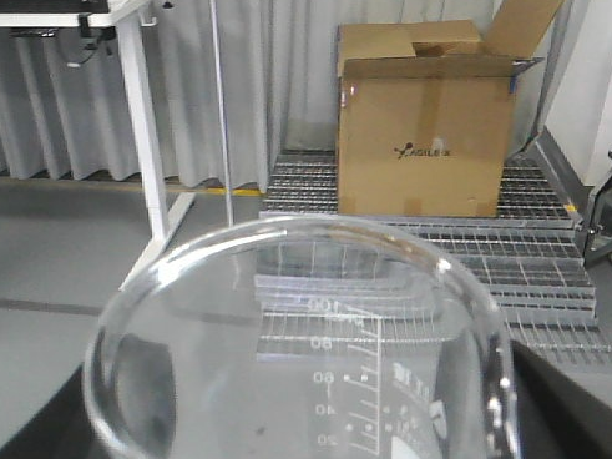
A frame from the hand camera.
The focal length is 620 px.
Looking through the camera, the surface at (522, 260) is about 181 cm away.
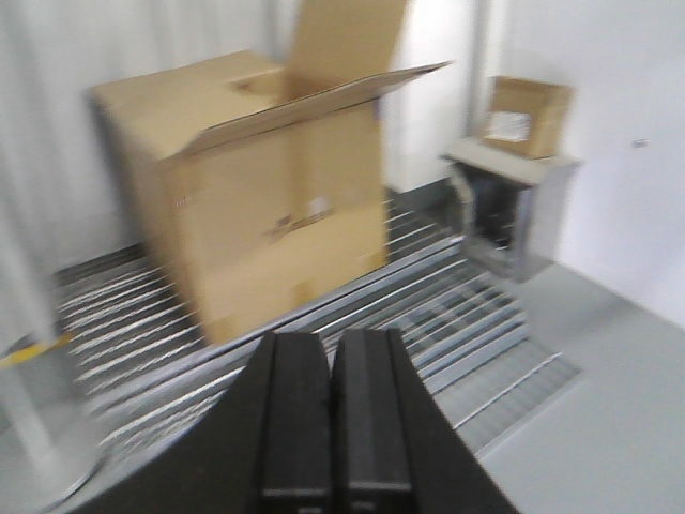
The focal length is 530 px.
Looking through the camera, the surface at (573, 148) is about 152 cm away.
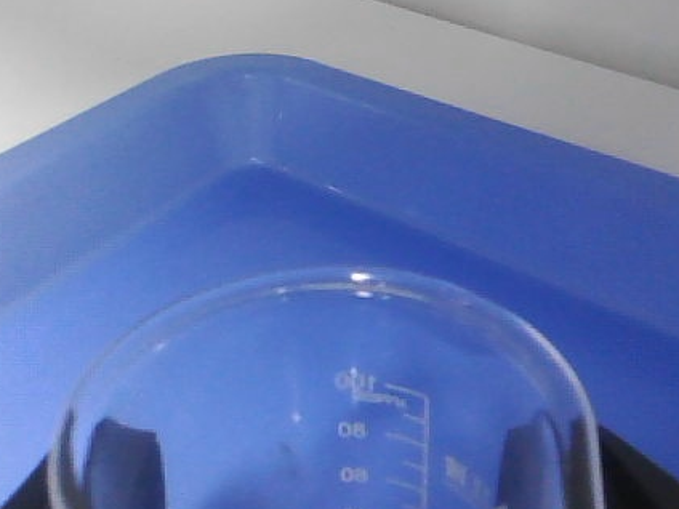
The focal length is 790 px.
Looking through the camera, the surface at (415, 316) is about 11 cm away.
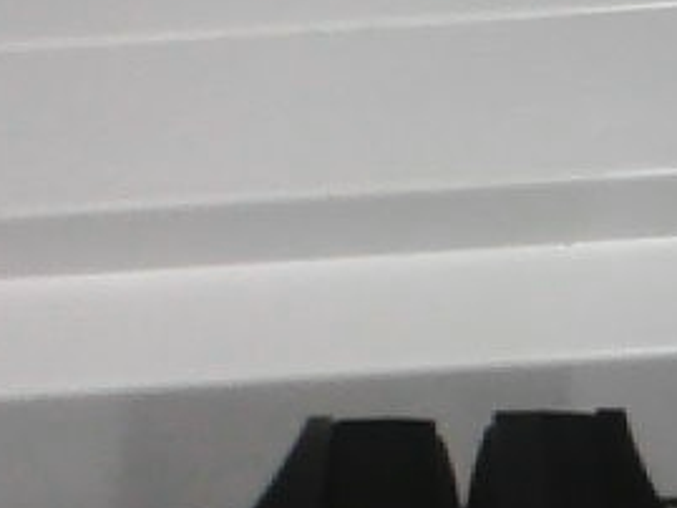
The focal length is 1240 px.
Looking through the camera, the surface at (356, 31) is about 22 cm away.
